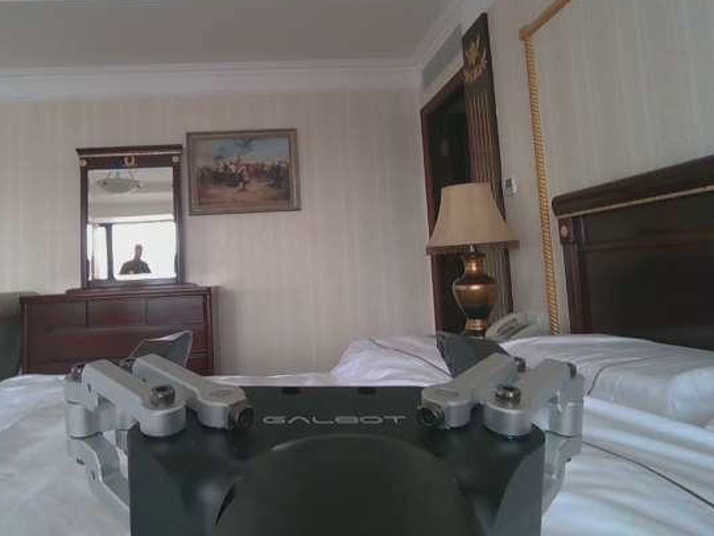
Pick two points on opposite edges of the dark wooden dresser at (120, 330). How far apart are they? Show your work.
Actual size ≈ 112.9 cm
Edge pixels: (24, 330), (211, 330)
Size in the image = 211 - 24 = 187 px
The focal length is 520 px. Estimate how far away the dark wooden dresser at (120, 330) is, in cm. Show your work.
Depth = focal length * actual size / size in the image = 520 * 112.9 / 187 = 313.9 cm
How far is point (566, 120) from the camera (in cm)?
206.9
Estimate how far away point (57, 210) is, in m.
3.664
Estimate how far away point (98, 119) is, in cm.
375.2
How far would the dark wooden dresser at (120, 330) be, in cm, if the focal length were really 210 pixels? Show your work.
Depth = focal length * actual size / size in the image = 210 * 112.9 / 187 = 126.8 cm
